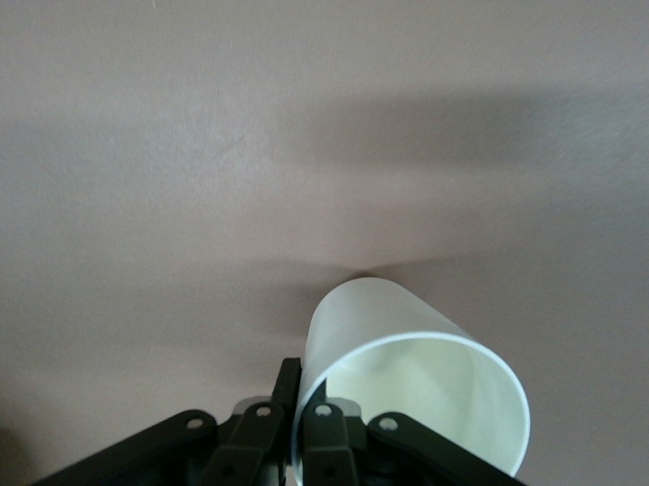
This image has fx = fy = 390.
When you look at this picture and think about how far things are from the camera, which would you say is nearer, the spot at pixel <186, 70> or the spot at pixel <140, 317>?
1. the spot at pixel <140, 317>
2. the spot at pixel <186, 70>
2. the spot at pixel <186, 70>
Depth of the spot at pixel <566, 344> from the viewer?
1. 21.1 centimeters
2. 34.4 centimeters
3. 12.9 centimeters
1. 21.1 centimeters
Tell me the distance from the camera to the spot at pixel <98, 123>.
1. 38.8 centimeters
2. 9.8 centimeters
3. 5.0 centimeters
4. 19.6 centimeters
4. 19.6 centimeters
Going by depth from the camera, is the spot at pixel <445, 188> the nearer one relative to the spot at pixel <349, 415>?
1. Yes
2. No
2. No
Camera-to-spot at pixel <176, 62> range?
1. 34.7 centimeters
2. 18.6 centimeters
2. 18.6 centimeters
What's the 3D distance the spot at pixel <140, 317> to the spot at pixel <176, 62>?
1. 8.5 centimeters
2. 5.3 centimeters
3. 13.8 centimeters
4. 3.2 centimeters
3. 13.8 centimeters
